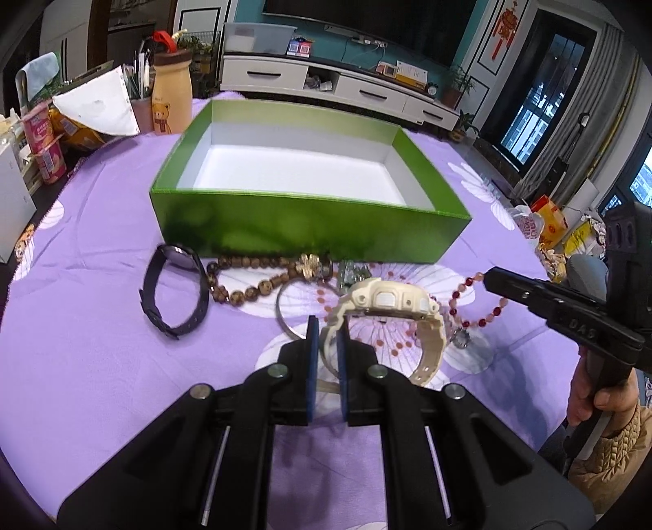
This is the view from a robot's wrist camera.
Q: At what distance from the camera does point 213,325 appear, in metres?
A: 0.168 m
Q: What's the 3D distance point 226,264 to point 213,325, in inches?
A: 2.1 in
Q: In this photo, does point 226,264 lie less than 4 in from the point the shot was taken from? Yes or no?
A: no
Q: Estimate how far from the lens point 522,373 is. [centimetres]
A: 20.2 cm
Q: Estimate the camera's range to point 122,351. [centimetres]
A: 13.1 cm
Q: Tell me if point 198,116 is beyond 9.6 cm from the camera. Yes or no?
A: yes
